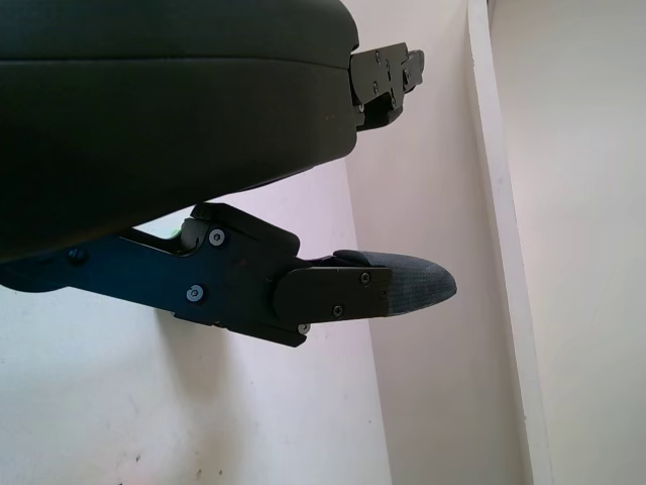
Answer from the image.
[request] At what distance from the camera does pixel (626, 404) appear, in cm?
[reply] 49.3cm
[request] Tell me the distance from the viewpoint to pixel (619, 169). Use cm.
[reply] 48.4cm
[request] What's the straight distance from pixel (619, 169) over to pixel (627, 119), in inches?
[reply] 2.4in
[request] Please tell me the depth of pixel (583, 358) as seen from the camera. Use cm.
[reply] 51.0cm
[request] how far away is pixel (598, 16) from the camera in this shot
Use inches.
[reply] 19.2in
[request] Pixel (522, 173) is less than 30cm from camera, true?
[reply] no
